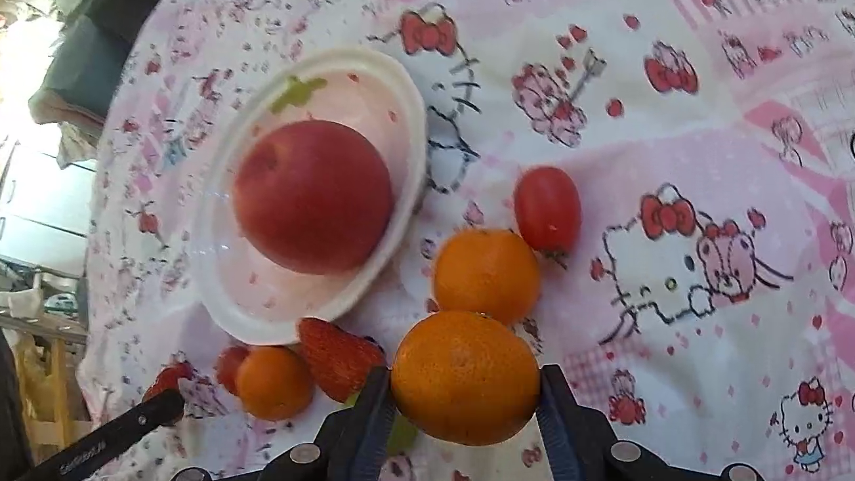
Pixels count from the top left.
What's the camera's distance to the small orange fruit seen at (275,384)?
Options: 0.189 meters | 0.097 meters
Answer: 0.189 meters
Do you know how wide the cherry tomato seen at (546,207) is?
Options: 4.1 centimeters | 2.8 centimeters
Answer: 2.8 centimeters
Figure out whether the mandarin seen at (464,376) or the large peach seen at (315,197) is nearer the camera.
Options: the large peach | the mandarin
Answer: the mandarin
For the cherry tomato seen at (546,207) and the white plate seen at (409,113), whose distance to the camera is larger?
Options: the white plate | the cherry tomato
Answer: the white plate
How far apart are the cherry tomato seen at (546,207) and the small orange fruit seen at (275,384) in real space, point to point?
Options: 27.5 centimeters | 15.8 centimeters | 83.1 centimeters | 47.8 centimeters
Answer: 15.8 centimeters
